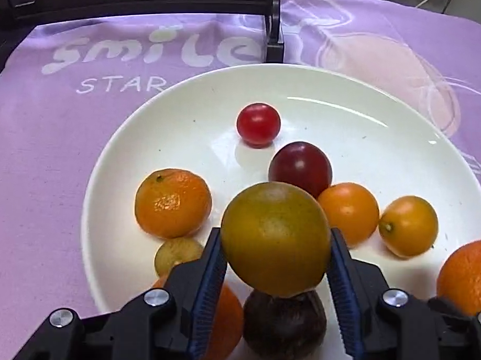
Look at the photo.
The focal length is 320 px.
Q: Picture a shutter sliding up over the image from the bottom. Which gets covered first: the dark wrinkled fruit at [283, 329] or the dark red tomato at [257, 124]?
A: the dark wrinkled fruit
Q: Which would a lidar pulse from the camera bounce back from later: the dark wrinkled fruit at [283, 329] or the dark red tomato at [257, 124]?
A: the dark red tomato
